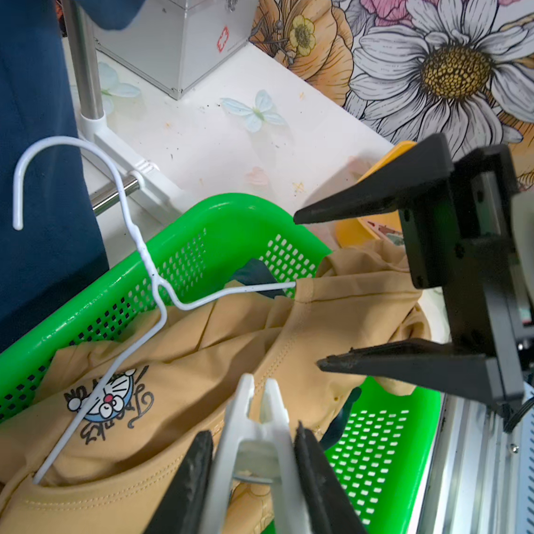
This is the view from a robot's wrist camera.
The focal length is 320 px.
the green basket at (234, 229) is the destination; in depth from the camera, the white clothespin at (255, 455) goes farther
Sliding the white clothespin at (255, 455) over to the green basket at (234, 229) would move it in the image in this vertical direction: up.
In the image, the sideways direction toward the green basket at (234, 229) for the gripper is left.
